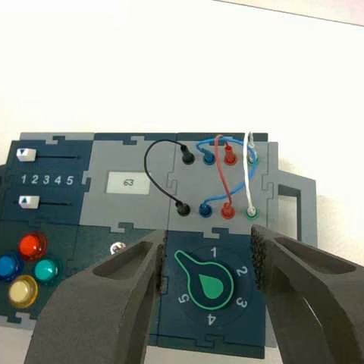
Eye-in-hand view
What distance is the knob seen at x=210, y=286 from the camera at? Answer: Looking through the camera, the knob seen at x=210, y=286 is about 0.288 metres away.
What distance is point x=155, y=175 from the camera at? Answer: Looking through the camera, point x=155, y=175 is about 0.353 metres away.
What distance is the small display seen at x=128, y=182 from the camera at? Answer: Looking through the camera, the small display seen at x=128, y=182 is about 0.358 metres away.
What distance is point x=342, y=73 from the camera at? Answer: Looking through the camera, point x=342, y=73 is about 0.435 metres away.
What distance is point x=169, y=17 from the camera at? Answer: Looking through the camera, point x=169, y=17 is about 0.519 metres away.
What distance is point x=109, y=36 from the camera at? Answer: Looking through the camera, point x=109, y=36 is about 0.531 metres away.
